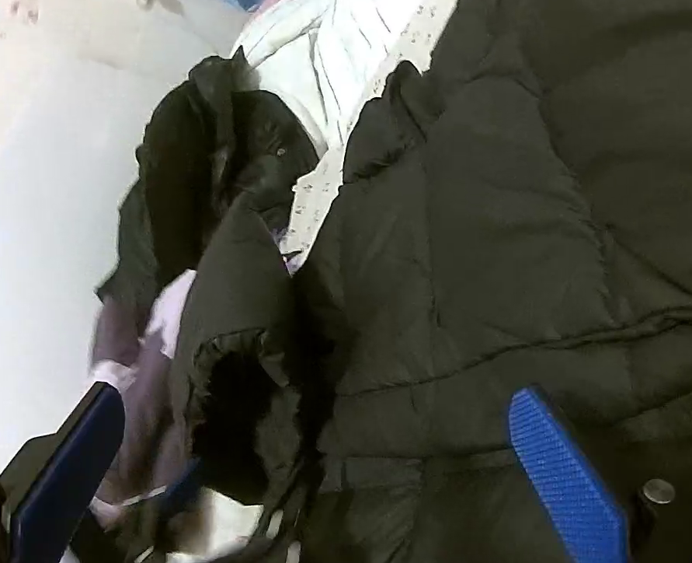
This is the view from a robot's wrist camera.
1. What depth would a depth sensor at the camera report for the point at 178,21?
101.3 centimetres
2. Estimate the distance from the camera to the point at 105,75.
108.9 centimetres
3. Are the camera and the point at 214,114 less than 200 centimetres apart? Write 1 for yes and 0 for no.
1
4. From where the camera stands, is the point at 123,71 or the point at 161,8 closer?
The point at 161,8
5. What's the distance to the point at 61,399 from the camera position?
78.8 centimetres
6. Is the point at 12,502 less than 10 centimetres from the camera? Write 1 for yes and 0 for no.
1
